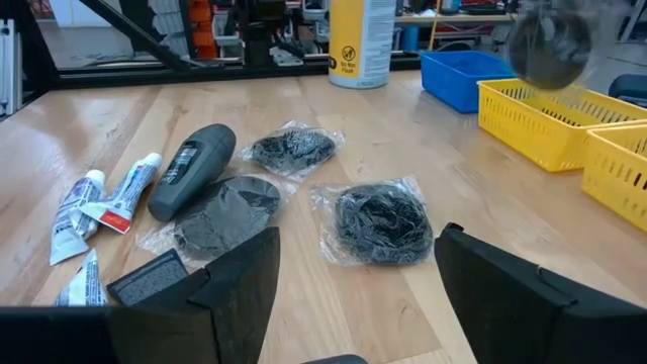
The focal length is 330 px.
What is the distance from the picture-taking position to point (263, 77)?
2.021 ft

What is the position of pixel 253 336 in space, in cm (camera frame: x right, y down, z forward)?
(-1.7, 3.7, 8.1)

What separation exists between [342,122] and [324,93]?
12.5 cm

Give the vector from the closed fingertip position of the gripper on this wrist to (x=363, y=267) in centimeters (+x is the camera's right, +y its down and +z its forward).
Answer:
(1.6, 3.8, 11.9)

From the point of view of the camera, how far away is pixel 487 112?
40.8cm

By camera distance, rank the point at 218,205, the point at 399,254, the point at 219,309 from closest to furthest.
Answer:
the point at 219,309, the point at 399,254, the point at 218,205

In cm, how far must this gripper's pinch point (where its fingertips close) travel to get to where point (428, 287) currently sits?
12.5

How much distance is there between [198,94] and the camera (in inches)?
21.29

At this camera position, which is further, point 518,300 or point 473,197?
point 473,197

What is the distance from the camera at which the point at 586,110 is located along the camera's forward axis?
1.272 ft

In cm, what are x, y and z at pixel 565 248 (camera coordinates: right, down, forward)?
(17.7, 4.7, 24.1)

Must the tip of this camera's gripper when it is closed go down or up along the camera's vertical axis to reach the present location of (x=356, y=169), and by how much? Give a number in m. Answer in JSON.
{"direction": "up", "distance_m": 0.034}

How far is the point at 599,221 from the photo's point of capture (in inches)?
10.57

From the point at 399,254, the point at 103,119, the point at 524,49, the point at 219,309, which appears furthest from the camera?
the point at 103,119

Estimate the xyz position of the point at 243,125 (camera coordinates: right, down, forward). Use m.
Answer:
(-0.106, -0.077, 0.438)

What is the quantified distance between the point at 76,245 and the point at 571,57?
487mm

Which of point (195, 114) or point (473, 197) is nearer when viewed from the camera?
point (473, 197)

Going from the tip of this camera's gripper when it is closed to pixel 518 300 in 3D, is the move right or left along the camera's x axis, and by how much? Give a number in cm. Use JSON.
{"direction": "right", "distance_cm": 3.0}

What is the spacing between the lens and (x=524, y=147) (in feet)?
1.19

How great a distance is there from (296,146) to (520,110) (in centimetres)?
24.2

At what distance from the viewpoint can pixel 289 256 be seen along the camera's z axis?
0.23m

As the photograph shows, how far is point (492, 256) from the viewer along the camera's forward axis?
83 mm

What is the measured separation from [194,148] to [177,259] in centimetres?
11.3

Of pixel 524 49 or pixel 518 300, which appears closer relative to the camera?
pixel 518 300

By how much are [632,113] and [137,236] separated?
48.2 cm

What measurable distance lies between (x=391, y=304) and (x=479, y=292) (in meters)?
0.13

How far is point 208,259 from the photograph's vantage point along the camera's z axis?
23.7cm
